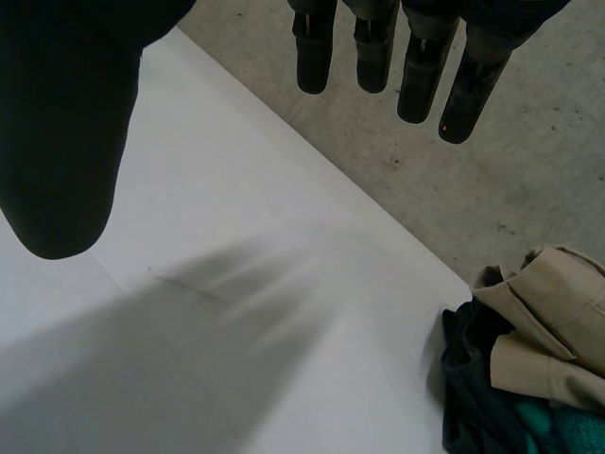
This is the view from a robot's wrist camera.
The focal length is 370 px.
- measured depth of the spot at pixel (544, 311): 221 mm.
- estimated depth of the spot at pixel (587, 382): 209 mm.
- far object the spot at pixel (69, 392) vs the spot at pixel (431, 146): The spot at pixel (431, 146).
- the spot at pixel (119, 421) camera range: 139 mm.
